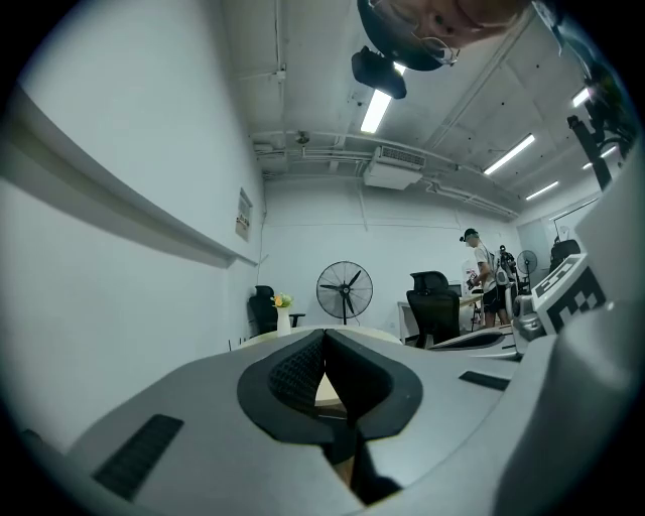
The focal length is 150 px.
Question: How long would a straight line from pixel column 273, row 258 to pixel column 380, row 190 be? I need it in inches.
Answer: It comes to 99.3 inches.

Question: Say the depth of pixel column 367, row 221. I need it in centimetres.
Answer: Its depth is about 275.7 centimetres.

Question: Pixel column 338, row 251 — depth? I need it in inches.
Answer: It's roughly 101.0 inches from the lens.

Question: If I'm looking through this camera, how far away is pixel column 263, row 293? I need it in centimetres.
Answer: I'd estimate 205.2 centimetres.

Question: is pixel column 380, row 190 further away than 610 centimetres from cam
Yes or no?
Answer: No

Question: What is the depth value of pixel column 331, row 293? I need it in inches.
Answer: Approximately 84.2 inches.

